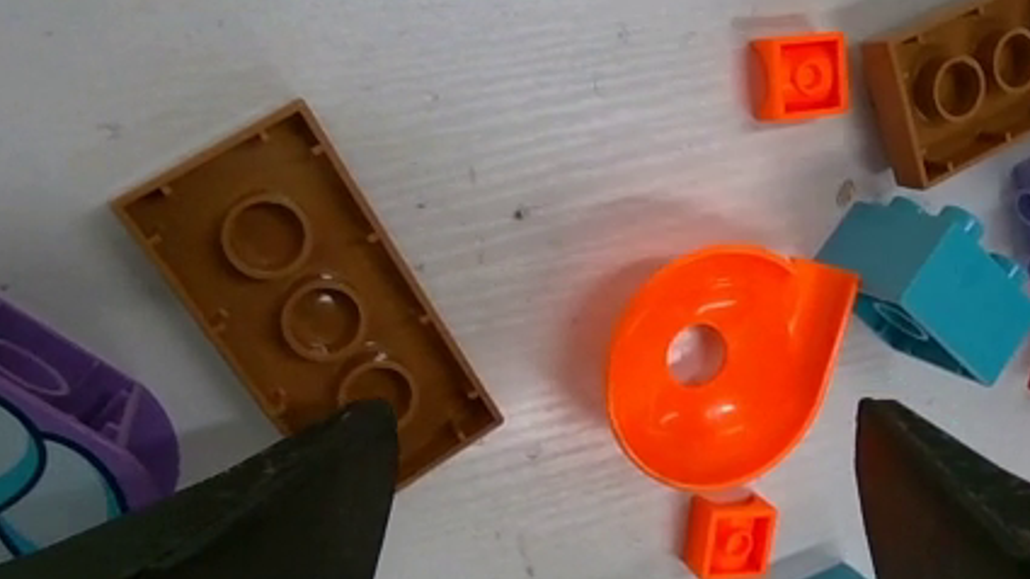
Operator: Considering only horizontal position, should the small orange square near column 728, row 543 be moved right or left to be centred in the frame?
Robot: left
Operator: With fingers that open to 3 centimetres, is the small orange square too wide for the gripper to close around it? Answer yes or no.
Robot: no
